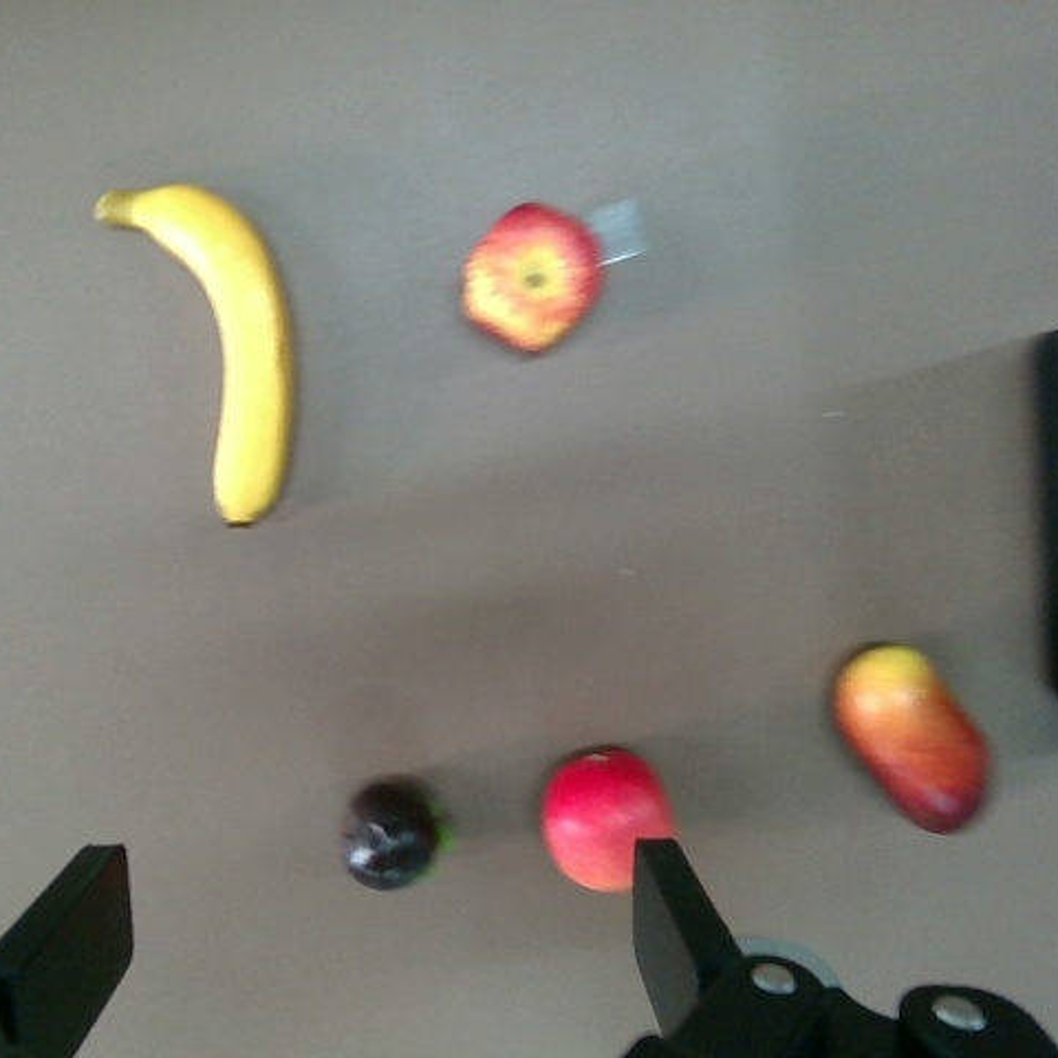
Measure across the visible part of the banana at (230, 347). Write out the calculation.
Real size: about 16.4 cm
Edges: (163, 186), (284, 475)
Apparent size = sqrt((284 - 163)^2 + (475 - 186)^2) = 313 px
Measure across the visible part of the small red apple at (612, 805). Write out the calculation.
Real size: about 7.8 cm
Edges: (559, 867), (648, 765)
Apparent size = sqrt((648 - 559)^2 + (867 - 765)^2) = 135 px
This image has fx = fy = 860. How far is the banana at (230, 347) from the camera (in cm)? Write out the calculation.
Distance from the camera = focal length * real size / apparent size = 860 * 16.4 / 313 = 45.1 cm
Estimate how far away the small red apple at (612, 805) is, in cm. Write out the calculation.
Distance from the camera = focal length * real size / apparent size = 860 * 7.8 / 135 = 49.7 cm
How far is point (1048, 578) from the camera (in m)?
0.497
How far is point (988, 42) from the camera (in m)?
0.437
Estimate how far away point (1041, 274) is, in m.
0.463
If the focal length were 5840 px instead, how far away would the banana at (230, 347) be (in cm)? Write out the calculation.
Distance from the camera = focal length * real size / apparent size = 5840 * 16.4 / 313 = 306.0 cm
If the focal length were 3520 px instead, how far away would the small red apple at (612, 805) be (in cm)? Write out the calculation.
Distance from the camera = focal length * real size / apparent size = 3520 * 7.8 / 135 = 203.4 cm
